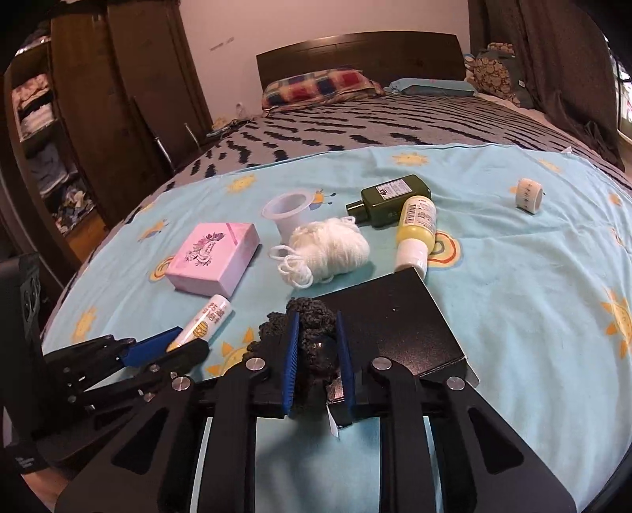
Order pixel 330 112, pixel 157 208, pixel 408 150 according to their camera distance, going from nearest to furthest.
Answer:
pixel 408 150
pixel 157 208
pixel 330 112

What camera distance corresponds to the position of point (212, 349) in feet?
0.518

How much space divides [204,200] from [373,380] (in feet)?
1.371

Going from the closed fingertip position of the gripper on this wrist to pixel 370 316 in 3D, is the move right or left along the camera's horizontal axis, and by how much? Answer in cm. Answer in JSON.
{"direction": "right", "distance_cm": 2.9}

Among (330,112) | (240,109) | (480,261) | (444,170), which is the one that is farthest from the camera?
(240,109)

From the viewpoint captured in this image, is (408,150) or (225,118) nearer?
(408,150)

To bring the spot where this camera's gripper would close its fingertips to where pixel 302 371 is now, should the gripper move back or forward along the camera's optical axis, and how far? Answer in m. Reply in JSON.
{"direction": "back", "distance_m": 0.028}

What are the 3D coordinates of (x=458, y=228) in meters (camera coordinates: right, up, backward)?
(0.126, 0.028, -0.187)

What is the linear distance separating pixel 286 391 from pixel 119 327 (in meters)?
0.237

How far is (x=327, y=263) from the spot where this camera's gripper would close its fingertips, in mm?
51

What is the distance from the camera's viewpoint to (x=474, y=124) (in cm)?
47.7

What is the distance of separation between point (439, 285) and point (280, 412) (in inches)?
5.27

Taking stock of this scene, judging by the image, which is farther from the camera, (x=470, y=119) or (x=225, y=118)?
(x=225, y=118)

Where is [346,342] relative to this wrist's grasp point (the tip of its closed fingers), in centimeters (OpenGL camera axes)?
(1.1, 0.4, 3.8)

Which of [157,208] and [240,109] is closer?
[157,208]

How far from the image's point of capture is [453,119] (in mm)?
531

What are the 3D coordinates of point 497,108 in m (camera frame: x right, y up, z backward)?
(0.871, 0.724, -0.737)

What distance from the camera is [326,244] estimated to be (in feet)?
0.543

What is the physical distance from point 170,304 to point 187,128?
5.555 ft

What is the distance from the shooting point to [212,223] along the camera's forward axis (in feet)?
0.796

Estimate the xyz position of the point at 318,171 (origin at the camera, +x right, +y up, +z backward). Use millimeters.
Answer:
(5, 137, -362)

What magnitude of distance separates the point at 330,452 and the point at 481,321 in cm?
11.4

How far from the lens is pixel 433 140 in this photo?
1.274 feet

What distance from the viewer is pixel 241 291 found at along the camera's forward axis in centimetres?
19.9

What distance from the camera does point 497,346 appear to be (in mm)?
104

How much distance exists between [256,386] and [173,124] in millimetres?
1778

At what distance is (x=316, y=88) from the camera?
110.3 centimetres
